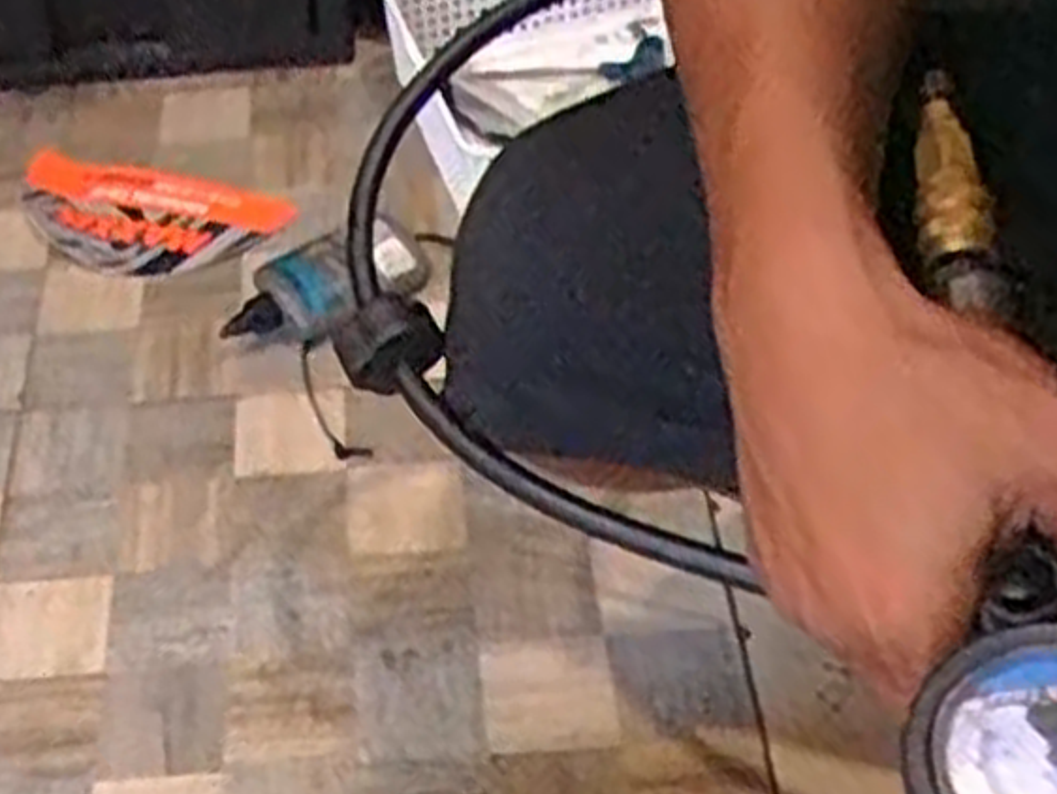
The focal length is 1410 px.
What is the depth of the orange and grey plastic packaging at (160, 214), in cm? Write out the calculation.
Endpoints: (24, 174), (291, 223)
Real span ≈ 18.6 cm
Apparent span = √((291 - 24)² + (223 - 174)²) = 271 px
Distance from the camera = focal length · real span / apparent span = 1410 · 18.6 / 271 = 96.8 cm
